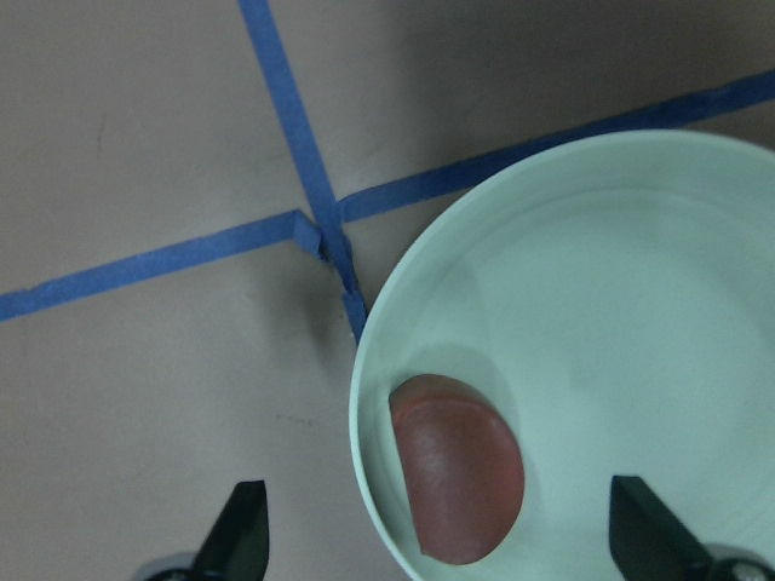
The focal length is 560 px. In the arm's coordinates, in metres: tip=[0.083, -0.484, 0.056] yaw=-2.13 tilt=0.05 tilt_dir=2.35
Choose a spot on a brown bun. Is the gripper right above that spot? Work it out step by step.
Brown bun: at (459, 466)
Going straight down, the gripper lands at: (430, 461)
Gap right in the picture ≈ 0.010 m
Gap up in the picture ≈ -0.002 m
Picture right, in the arm's axes = (cos(yaw), sin(yaw)) = (cos(-2.13), sin(-2.13)) = (-0.531, -0.848)
Picture up, in the arm's axes = (-sin(yaw), cos(yaw)) = (0.848, -0.531)
Move = gap right × picture right + gap up × picture up = 0.010 × (-0.531, -0.848) + (-0.002) × (0.848, -0.531) = (-0.007, -0.007) m
Goal = tip + move = (0.083, -0.484) + (-0.007, -0.007) = (0.076, -0.491) m
Length of the move = √((-0.007)² + (-0.007)²) = 0.010 m
Lined up (within 0.02 m)? 0.010 < 0.02, so yes
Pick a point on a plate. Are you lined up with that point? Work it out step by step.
Plate: at (630, 277)
Going straight down, the gripper lands at: (430, 461)
Gap right in the picture ≈ 0.075 m
Gap up in the picture ≈ 0.053 m
Picture right, in the arm's axes = (cos(yaw), sin(yaw)) = (cos(-2.13), sin(-2.13)) = (-0.531, -0.848)
Picture up, in the arm's axes = (-sin(yaw), cos(yaw)) = (0.848, -0.531)
Move = gap right × picture right + gap up × picture up = 0.075 × (-0.531, -0.848) + 0.053 × (0.848, -0.531) = (0.005, -0.092) m
Goal = tip + move = (0.083, -0.484) + (0.005, -0.092) = (0.088, -0.576) m
Length of the move = √(0.005² + (-0.092)²) = 0.092 m
Lined up (within 0.02 m)? 0.092 ≥ 0.02, so no
